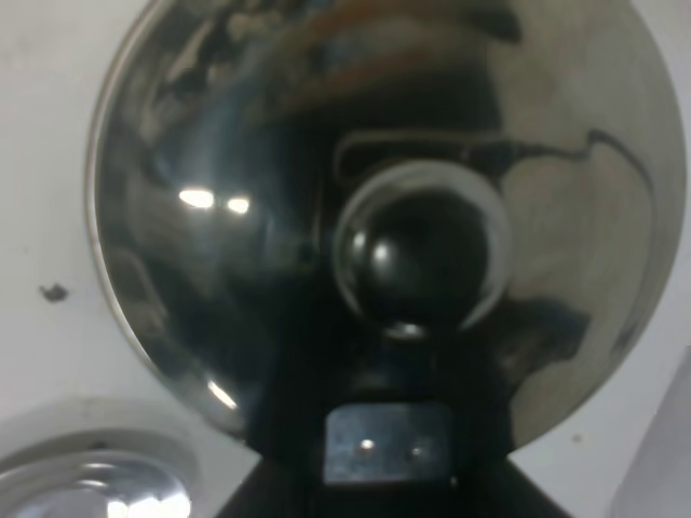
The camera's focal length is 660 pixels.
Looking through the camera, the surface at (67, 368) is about 8.1 inches away.
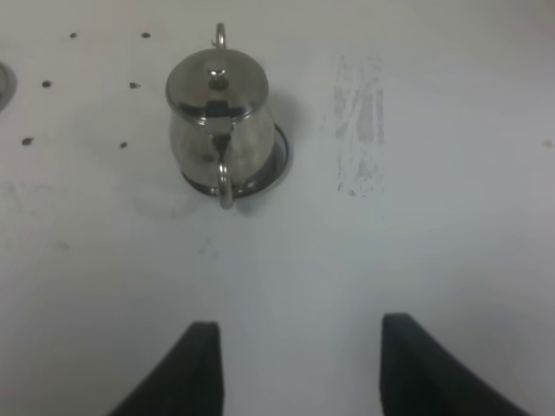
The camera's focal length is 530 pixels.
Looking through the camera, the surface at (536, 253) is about 15.9 inches away.
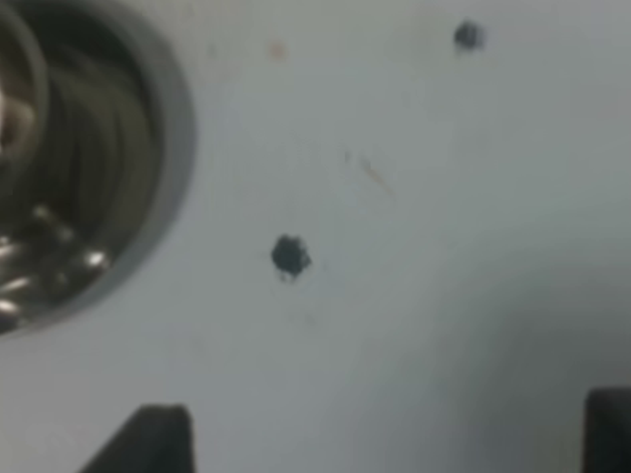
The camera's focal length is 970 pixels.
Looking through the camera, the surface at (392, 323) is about 8.8 inches away.
